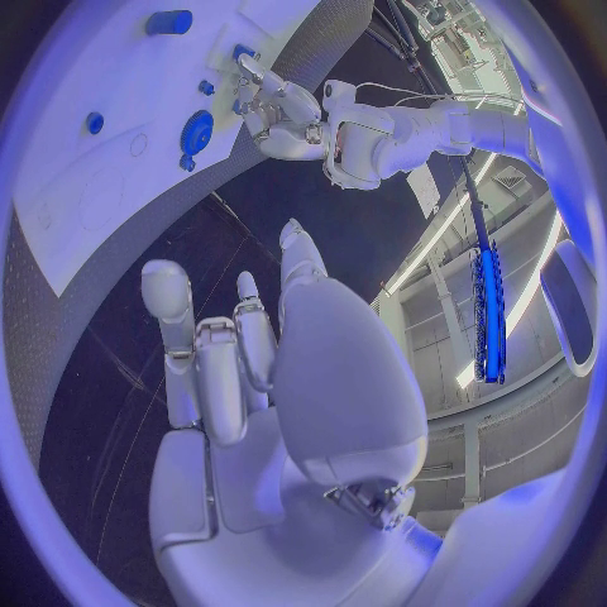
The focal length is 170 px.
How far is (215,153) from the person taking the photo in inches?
10.96

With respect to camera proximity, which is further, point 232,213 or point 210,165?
point 232,213

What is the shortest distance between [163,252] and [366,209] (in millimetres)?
1145

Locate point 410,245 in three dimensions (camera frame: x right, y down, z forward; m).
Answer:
(0.837, -0.340, 1.085)

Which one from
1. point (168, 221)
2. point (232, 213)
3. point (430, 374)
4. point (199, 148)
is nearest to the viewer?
point (199, 148)

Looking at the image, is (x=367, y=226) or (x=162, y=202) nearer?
(x=162, y=202)

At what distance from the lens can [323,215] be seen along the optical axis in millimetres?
1000

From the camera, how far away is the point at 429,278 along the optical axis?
8.277 feet

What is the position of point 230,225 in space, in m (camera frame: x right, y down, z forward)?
(-0.370, -0.340, 0.861)

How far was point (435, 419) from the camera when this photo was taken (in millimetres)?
1310

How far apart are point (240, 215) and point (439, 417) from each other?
2350mm

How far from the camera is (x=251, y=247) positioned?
3.075 ft

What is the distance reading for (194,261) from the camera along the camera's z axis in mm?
710

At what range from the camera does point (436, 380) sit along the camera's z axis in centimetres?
213.7

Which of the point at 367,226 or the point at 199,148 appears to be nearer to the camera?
the point at 199,148

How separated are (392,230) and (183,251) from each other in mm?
1270

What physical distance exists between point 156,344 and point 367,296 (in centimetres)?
131.5

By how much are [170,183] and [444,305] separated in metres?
2.867

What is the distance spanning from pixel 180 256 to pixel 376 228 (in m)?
1.157

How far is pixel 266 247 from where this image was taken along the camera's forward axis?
0.999 m

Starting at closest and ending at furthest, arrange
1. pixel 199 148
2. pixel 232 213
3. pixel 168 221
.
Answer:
pixel 199 148
pixel 168 221
pixel 232 213

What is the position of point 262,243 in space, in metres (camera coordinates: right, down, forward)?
(-0.214, -0.286, 0.988)

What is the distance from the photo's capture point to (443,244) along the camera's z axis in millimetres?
2430
